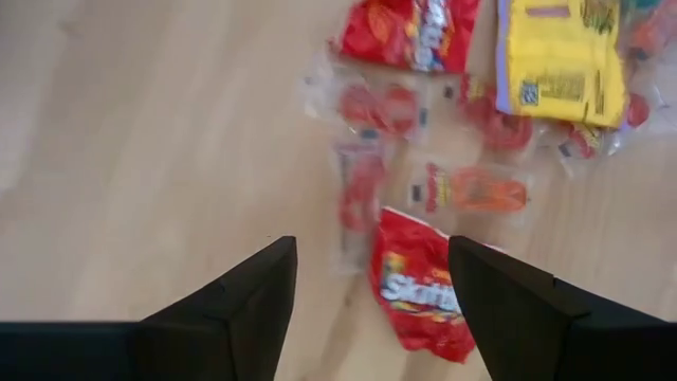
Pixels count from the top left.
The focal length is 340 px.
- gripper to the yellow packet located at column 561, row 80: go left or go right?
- Right.
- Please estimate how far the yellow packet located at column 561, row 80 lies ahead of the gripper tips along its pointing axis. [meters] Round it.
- 0.10 m.
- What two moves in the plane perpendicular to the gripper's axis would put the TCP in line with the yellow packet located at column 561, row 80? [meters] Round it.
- 0.11 m right, 0.05 m up.
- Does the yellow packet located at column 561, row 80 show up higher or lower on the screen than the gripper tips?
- Higher.
